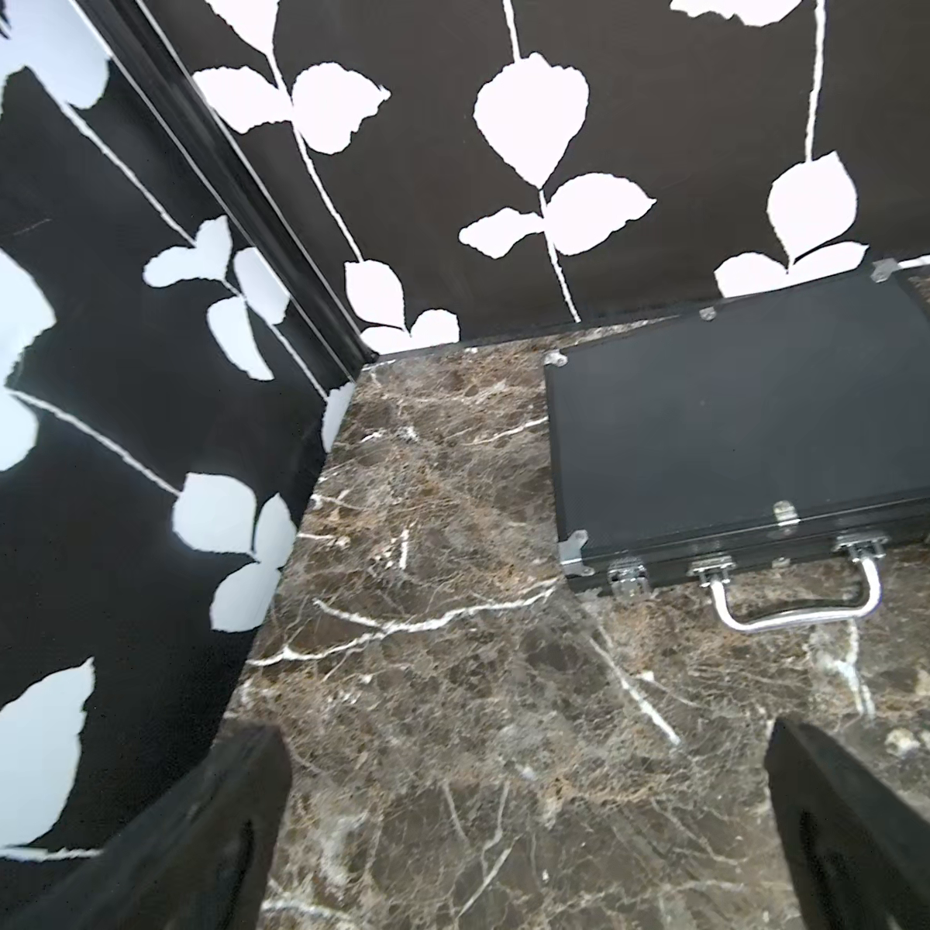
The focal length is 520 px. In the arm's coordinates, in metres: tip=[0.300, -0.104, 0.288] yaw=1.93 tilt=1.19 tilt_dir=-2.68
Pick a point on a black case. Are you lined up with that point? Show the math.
Black case: pixel (773, 428)
Going straight down, the gripper lands at: (649, 867)
Gap right in the picture ≈ 0.127 m
Gap up in the picture ≈ 0.225 m
Picture right, in the arm's axes = (cos(yaw), sin(yaw)) = (cos(1.93), sin(1.93)) = (-0.352, 0.936)
Picture up, in the arm's axes = (-sin(yaw), cos(yaw)) = (-0.936, -0.352)
Move = gap right × picture right + gap up × picture up = 0.127 × (-0.352, 0.936) + 0.225 × (-0.936, -0.352) = (-0.255, 0.040) m
Target = tip + move = (0.300, -0.104) + (-0.255, 0.040) = (0.045, -0.064) m
Length of the move = √((-0.255)² + 0.040²) = 0.258 m
Lined up (within 0.02 m)? 0.258 ≥ 0.02, so no
